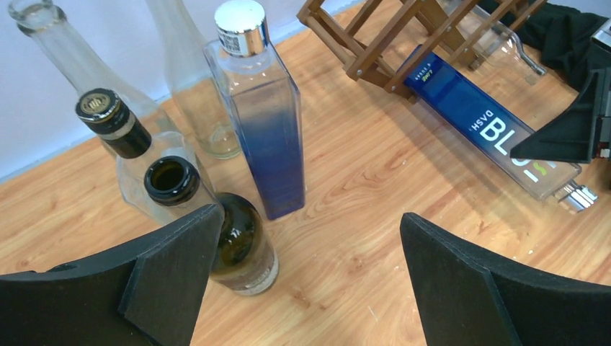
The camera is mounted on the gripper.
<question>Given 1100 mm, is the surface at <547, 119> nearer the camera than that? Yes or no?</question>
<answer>yes</answer>
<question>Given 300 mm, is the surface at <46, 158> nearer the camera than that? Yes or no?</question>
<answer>no</answer>
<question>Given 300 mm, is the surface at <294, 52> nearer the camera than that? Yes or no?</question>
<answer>no</answer>
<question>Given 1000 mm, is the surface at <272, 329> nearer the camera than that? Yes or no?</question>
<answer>yes</answer>
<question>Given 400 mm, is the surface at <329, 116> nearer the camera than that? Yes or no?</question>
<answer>no</answer>
